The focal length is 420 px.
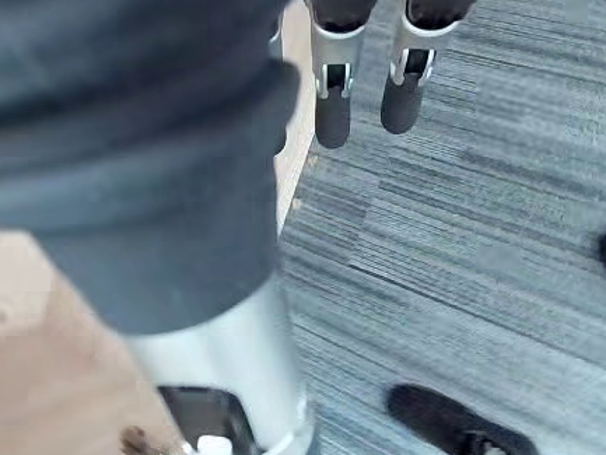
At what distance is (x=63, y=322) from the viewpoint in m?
0.68

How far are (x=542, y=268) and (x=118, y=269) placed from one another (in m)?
0.56

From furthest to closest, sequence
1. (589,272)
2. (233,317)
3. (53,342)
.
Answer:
(53,342), (589,272), (233,317)

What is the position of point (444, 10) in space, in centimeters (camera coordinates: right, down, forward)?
(3.5, -5.4, 11.0)

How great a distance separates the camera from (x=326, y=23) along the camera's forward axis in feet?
0.41

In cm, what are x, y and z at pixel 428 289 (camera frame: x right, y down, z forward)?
(16.8, 8.4, 57.6)

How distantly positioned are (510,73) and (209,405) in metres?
0.57

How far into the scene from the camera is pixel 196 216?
0.07 metres

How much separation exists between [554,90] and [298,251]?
38.5 cm

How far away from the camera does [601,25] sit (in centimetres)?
51.3

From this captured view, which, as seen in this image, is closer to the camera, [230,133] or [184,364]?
[230,133]

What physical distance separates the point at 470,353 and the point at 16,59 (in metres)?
0.60

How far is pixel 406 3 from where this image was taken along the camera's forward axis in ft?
0.39

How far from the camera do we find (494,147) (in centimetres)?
54.9

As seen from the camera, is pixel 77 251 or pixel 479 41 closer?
pixel 77 251

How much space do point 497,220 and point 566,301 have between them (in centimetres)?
12.5

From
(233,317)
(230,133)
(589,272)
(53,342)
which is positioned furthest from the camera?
(53,342)

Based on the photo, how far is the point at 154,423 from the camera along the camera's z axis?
57.2 cm

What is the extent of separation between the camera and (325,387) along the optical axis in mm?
623

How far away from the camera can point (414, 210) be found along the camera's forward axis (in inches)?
22.89

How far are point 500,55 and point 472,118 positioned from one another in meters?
0.08

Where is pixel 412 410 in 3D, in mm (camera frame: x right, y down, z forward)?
(146, 249, 572)

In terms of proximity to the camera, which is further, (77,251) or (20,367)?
(20,367)
